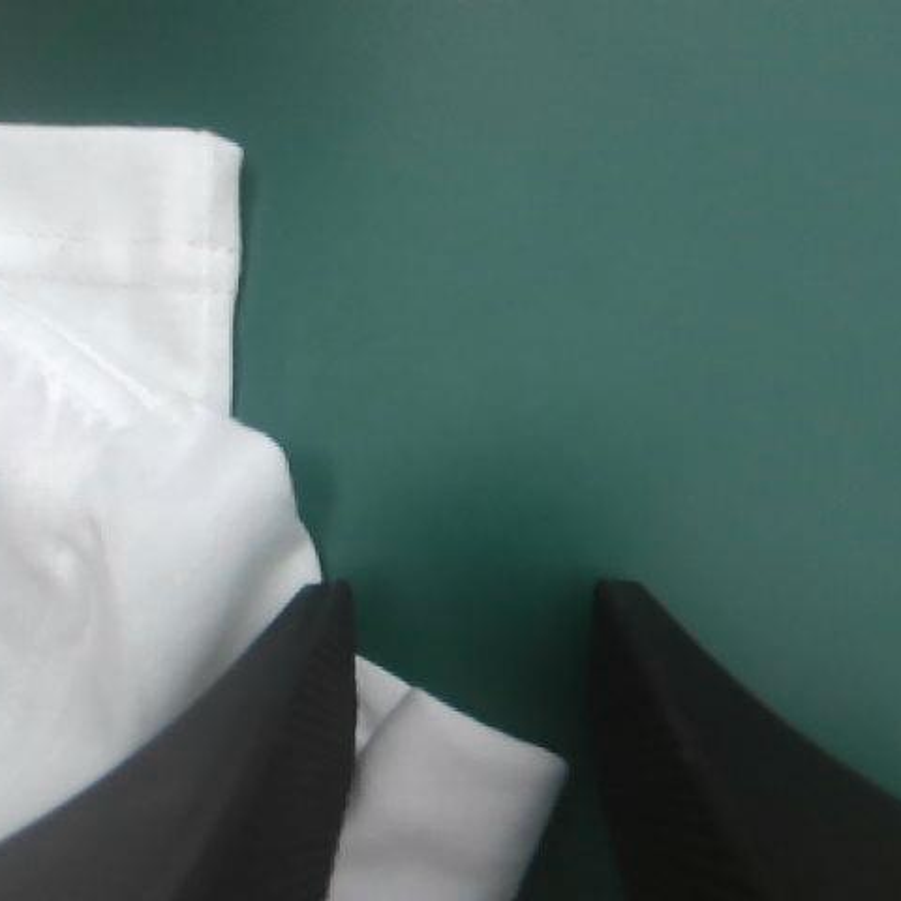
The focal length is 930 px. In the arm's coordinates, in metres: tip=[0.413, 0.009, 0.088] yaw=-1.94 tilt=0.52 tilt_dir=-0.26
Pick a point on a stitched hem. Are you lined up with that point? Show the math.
Stitched hem: pixel (141, 246)
Spot straight below the gripper: (470, 640)
Error right in the picture ~ -0.053 m
Error up in the picture ~ 0.060 m
Picture right, in the arm's axes = (cos(yaw), sin(yaw)) = (cos(-1.94), sin(-1.94)) = (-0.361, -0.933)
Picture up, in the arm's axes = (-sin(yaw), cos(yaw)) = (0.933, -0.361)
Move = error right * picture right + error up * picture up = -0.053 * (-0.361, -0.933) + 0.060 * (0.933, -0.361) = (0.075, 0.028) m
Target = tip + move = (0.413, 0.009) + (0.075, 0.028) = (0.488, 0.037) m
Distance to move = sqrt(0.075**2 + 0.028**2) = 0.080 m
Lined up (within 0.02 m)? 0.080 >= 0.02, so no
